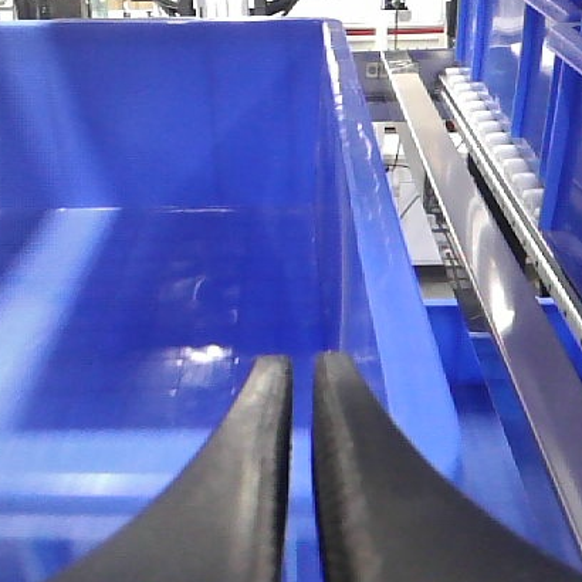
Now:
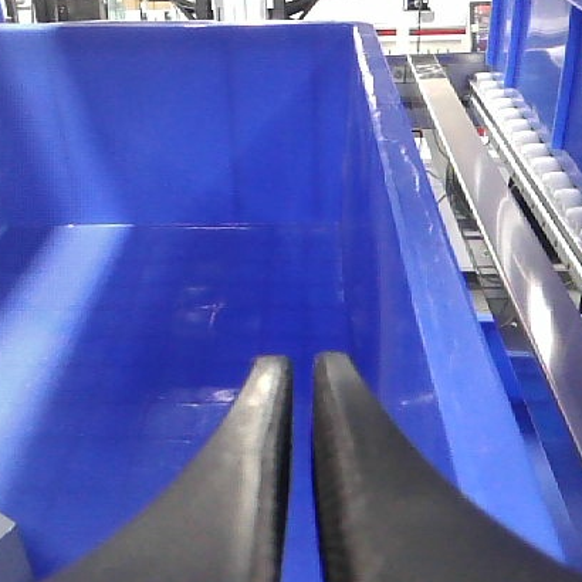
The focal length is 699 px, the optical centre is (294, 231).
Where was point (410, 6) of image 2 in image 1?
[388, 5]
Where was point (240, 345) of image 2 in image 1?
[222, 312]
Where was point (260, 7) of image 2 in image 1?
[242, 7]
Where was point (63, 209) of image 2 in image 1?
[55, 193]
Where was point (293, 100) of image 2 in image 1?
[268, 90]
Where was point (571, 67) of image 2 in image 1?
[527, 61]
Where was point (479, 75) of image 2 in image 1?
[448, 71]
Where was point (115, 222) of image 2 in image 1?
[104, 205]
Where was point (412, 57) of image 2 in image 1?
[385, 53]
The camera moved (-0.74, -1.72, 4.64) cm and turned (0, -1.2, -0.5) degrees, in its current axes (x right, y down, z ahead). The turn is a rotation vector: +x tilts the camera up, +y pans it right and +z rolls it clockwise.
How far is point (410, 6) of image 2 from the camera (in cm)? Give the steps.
Match in image 1: (388, 5)
Lens distortion: small
Corrected for the turn = (388, 5) rotated by (0, 1.2, 0.5) degrees = (405, 5)
Parallax in x = 405 - 410 = -5 px, too small to triangulate
Estimated depth ~ 193.2 cm
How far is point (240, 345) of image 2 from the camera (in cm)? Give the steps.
Match in image 1: (222, 312)
Lens distortion: small
Corrected for the turn = (222, 312) rotated by (0, 1.2, 0.5) degrees = (236, 311)
Parallax in y = 311 - 345 = -34 px
Pixels from centre = 311 - 231 = 80 px
Depth = (focal length * move down - pixels from centre * move ahead) / parallax = (699 * (-1.72) - 80 * 4.64) / (-34) = (-1202.28 - 371.2) / (-34) = -1573.48 / (-34) = 46.3 cm
